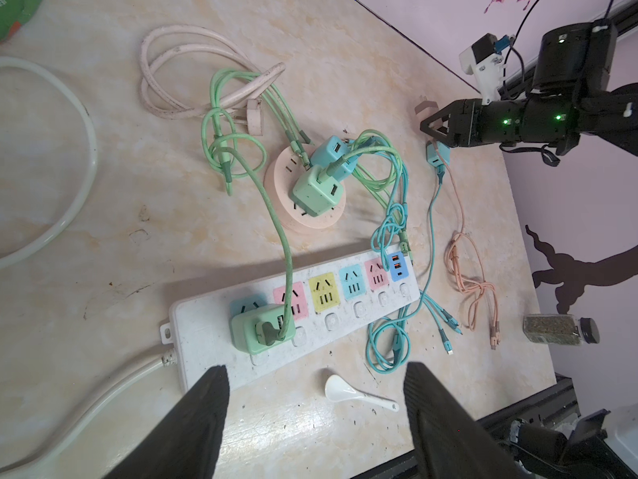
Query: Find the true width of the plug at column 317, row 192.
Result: 1.7 inches
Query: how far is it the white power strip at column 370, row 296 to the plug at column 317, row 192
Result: 5.6 inches
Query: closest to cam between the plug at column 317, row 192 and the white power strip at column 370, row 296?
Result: the plug
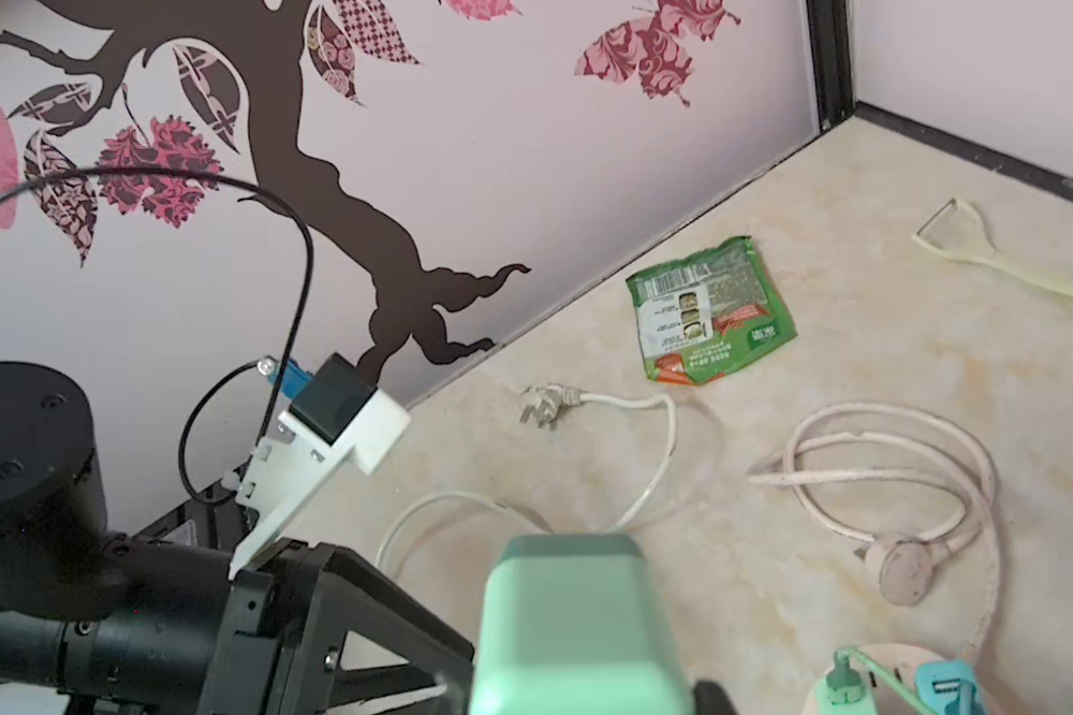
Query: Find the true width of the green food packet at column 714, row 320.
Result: 4.9 inches
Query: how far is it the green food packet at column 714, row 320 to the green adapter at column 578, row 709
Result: 22.1 inches
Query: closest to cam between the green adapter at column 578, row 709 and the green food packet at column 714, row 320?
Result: the green adapter
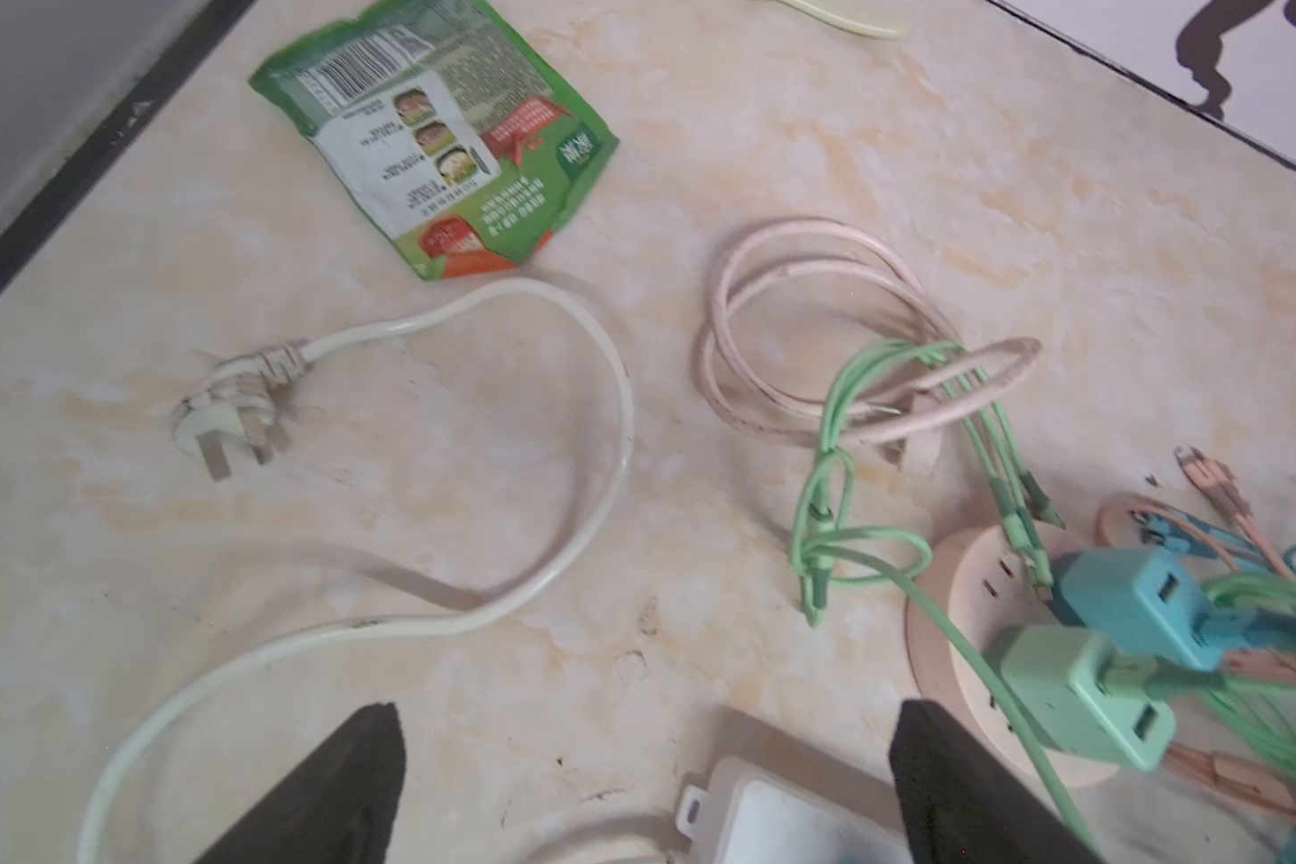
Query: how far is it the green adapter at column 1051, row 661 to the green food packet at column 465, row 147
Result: 12.7 inches
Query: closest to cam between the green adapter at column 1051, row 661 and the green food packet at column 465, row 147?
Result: the green adapter
